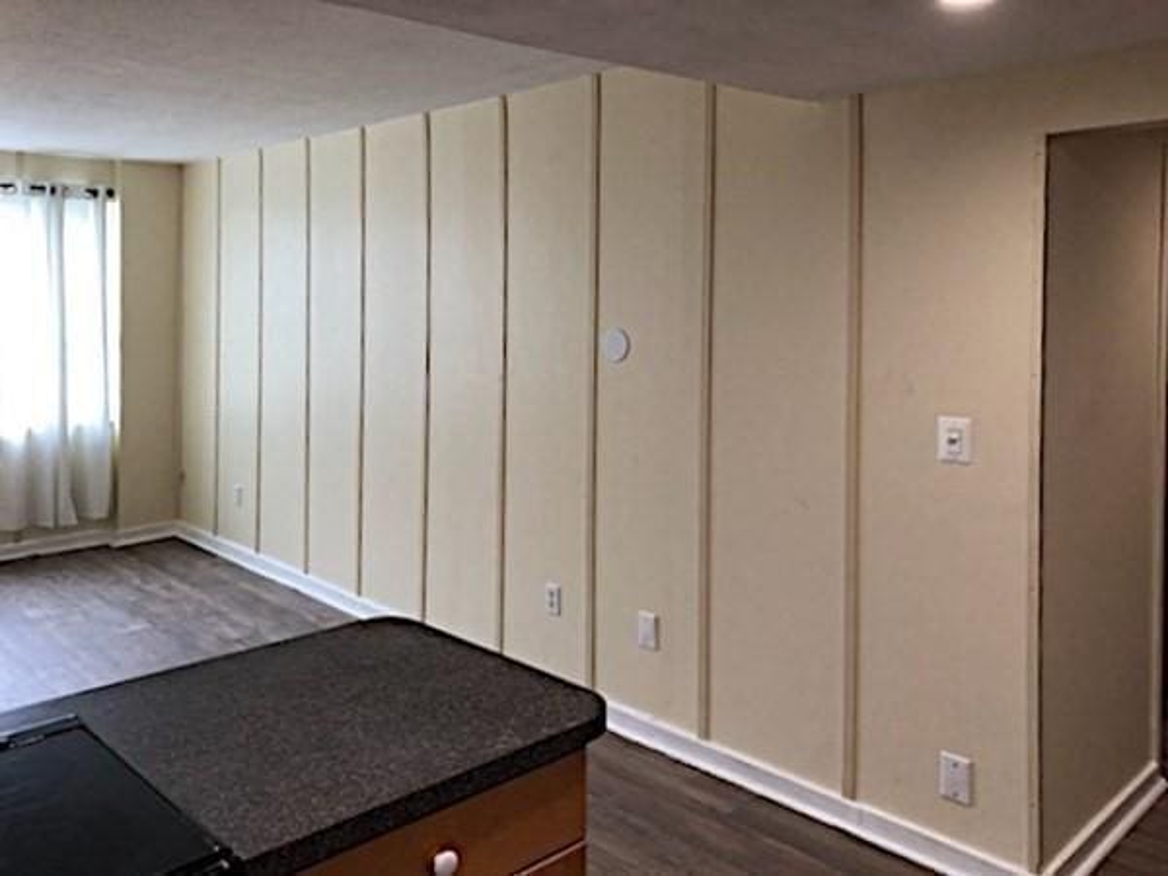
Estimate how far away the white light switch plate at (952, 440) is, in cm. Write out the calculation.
Endpoints: (954, 415), (954, 463)
Real size ~ 12.6 cm
Apparent size = 463 - 415 = 48 px
Focal length ~ 1040 px
Distance from the camera = focal length * real size / apparent size = 1040 * 12.6 / 48 = 273.0 cm
